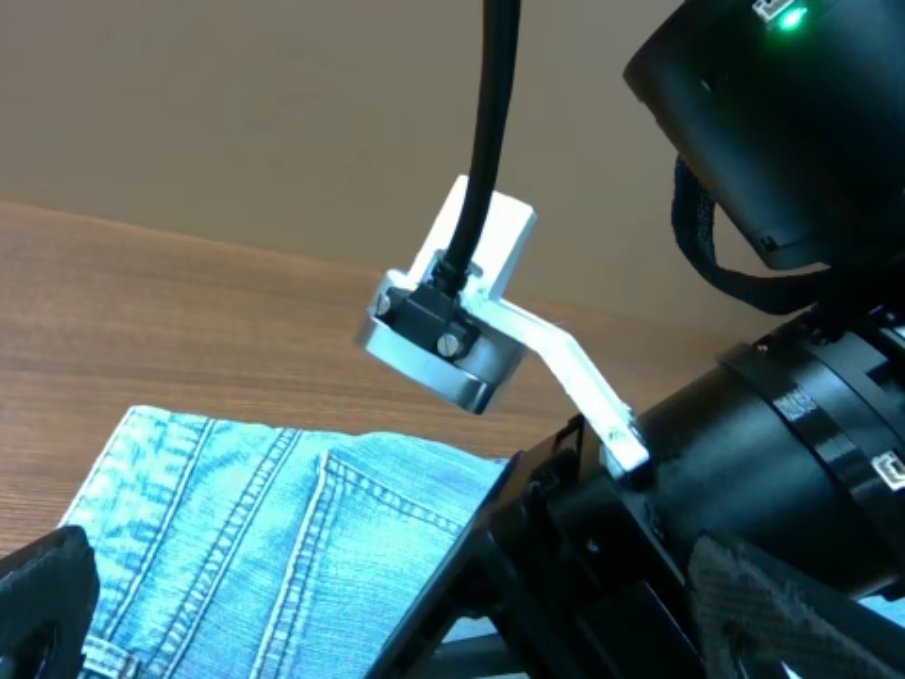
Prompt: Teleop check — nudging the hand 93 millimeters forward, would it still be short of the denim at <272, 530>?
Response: yes

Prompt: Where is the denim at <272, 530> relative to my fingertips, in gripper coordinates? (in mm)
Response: 55 millimeters to the left, 120 millimeters down, 133 millimeters forward

